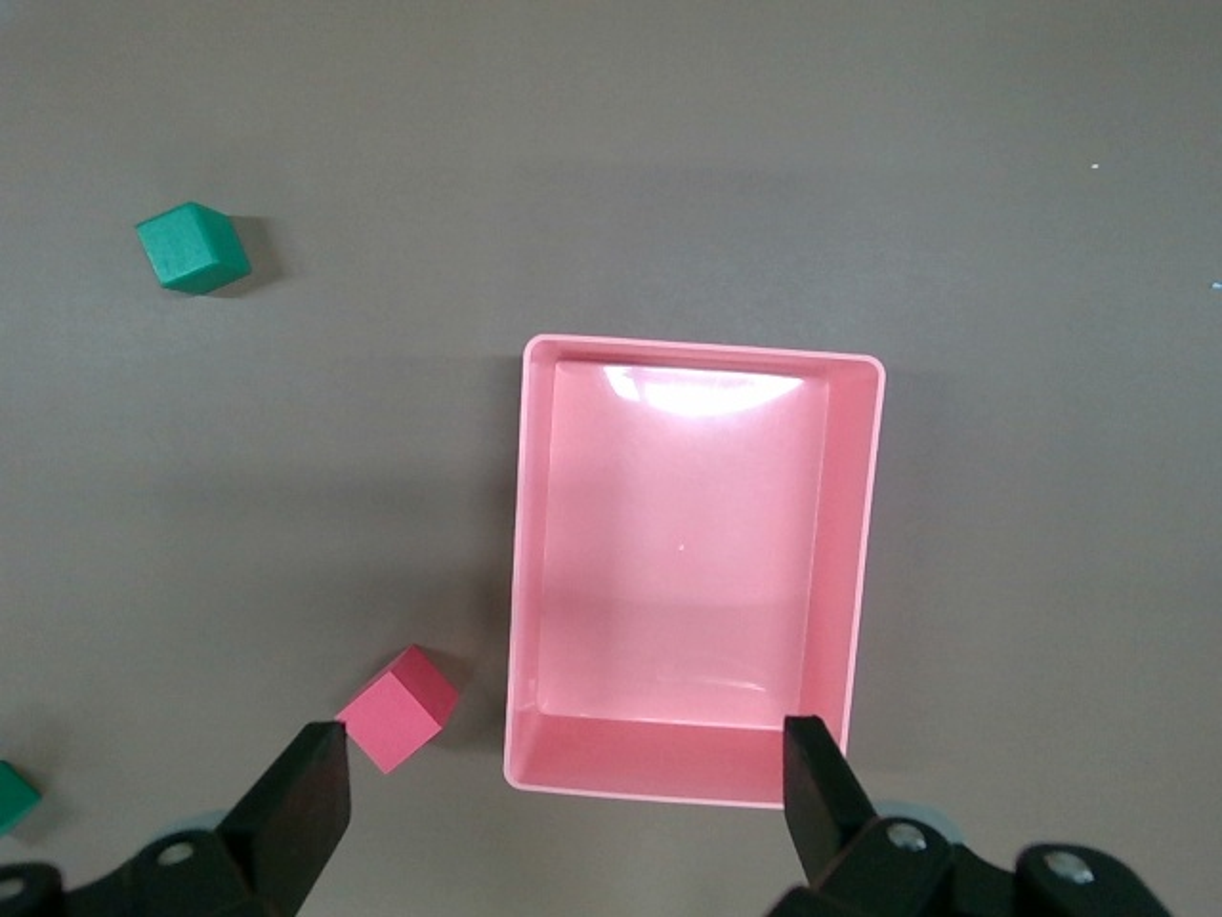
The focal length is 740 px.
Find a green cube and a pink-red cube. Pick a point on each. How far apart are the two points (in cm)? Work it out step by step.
Green cube: at (193, 247), depth ≈ 53.6 cm
Pink-red cube: at (405, 705), depth ≈ 56.2 cm
Difference across the image ≈ 37.4 cm
Depth difference = 56.2 − 53.6 = 2.6 cm
Straight-line distance = √(difference across the image² + depth difference²) = √(37.4² + 2.6²) = 37.5 cm
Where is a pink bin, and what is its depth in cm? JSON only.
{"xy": [697, 476], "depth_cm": 59.6}
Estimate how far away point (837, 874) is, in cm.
9.9
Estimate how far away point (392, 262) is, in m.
0.583
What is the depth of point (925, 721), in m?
0.614
